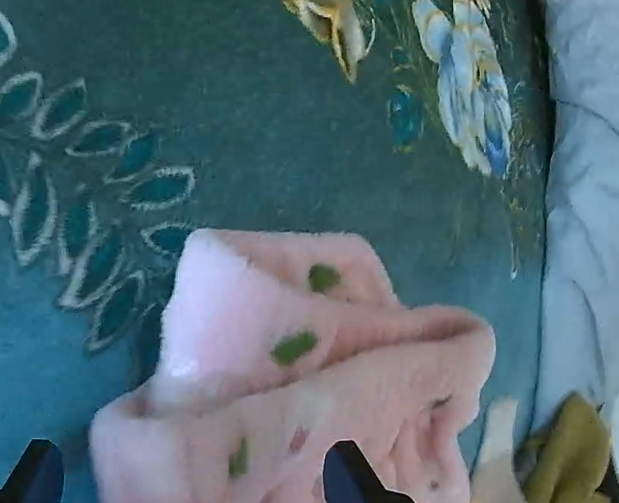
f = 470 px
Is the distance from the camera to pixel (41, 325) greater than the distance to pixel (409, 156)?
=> No.
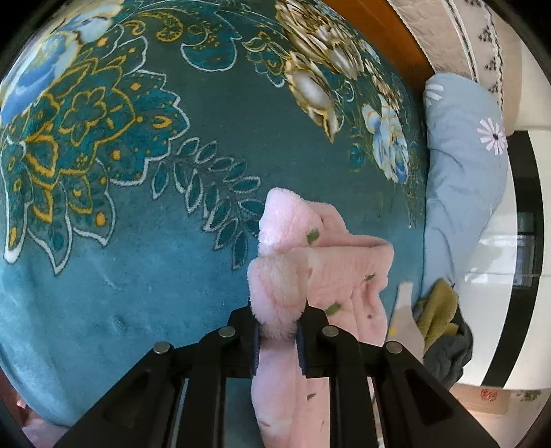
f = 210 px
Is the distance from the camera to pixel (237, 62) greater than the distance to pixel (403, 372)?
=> Yes.
